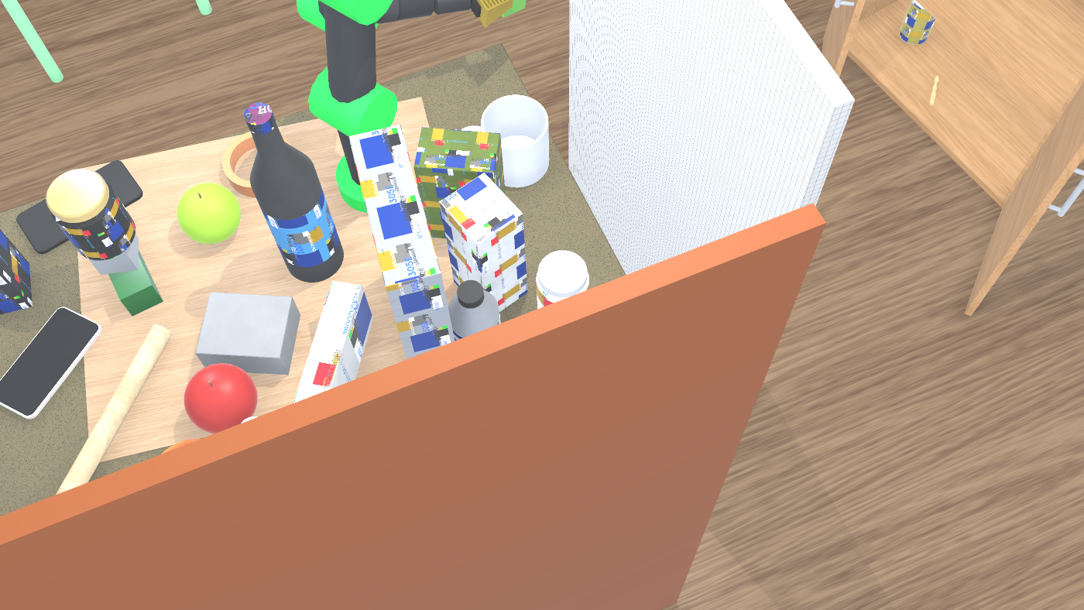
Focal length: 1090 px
The physical width of the jar located at x=90, y=214 comes out to 7 cm.
From the lens, the box located at x=337, y=340 is about 127 cm away.
The overall length of the jar located at x=90, y=214 works out to 11 cm.
